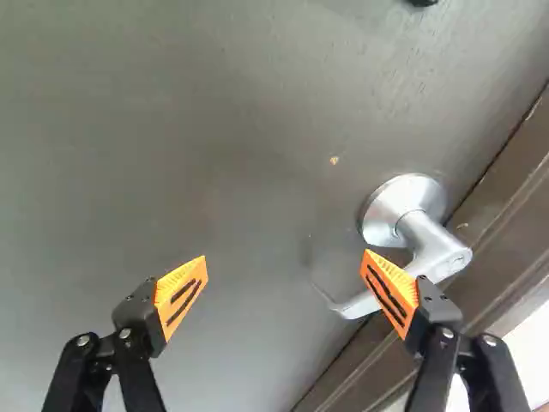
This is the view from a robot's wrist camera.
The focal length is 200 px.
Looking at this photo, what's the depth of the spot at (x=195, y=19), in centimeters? It's about 11.9 centimeters away.
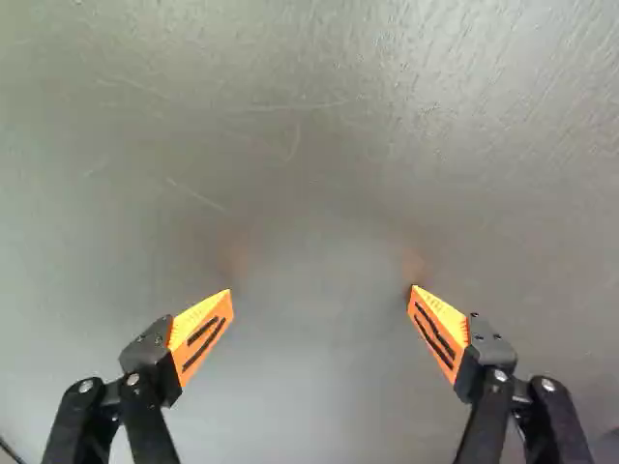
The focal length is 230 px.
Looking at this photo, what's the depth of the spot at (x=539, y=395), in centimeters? It's about 9.5 centimeters away.
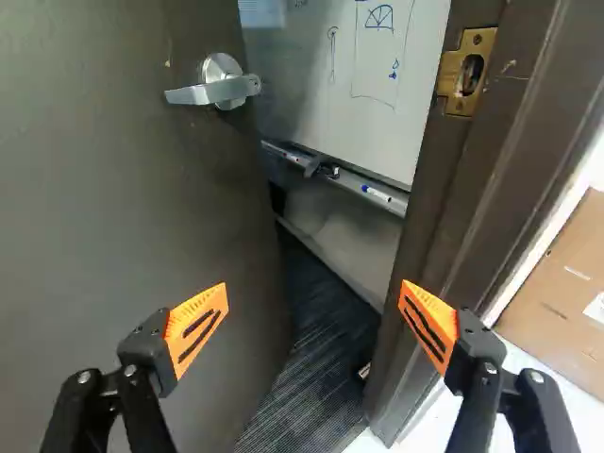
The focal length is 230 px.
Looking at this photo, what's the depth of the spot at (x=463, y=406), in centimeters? It's about 8.9 centimeters away.
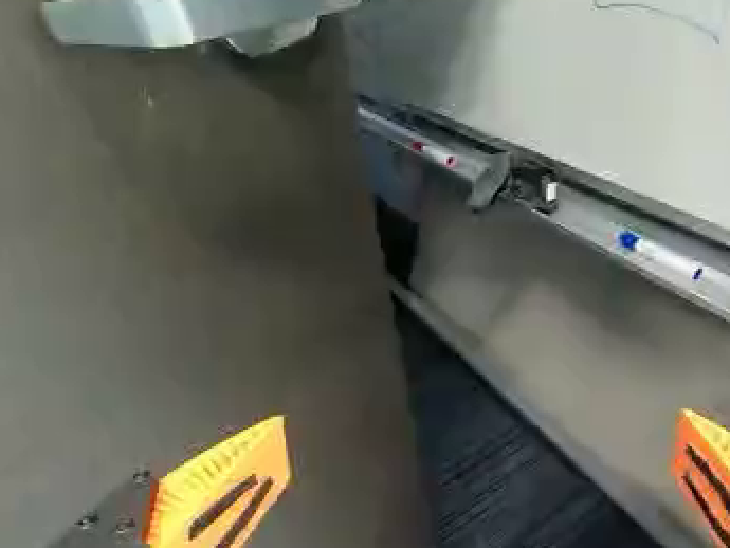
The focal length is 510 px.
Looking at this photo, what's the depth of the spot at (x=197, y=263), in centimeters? It's about 34.1 centimeters away.
